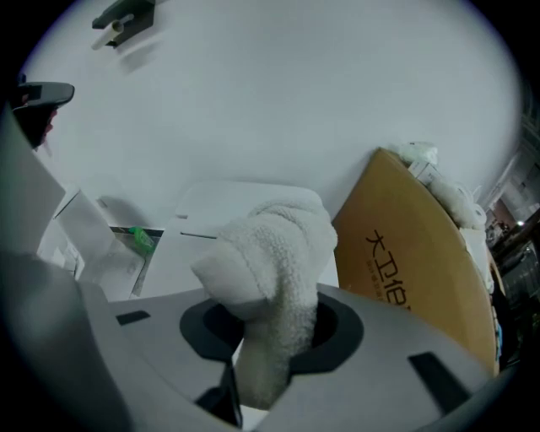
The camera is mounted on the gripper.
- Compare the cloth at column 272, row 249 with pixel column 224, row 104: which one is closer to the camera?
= cloth at column 272, row 249
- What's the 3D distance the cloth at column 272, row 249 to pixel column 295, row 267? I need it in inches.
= 0.6
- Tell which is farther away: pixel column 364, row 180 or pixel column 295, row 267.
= pixel column 364, row 180
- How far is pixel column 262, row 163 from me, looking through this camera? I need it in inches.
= 16.4
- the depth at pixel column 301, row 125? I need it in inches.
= 12.7
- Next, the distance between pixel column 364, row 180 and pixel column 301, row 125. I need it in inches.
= 12.5
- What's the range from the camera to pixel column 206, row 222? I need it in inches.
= 10.8
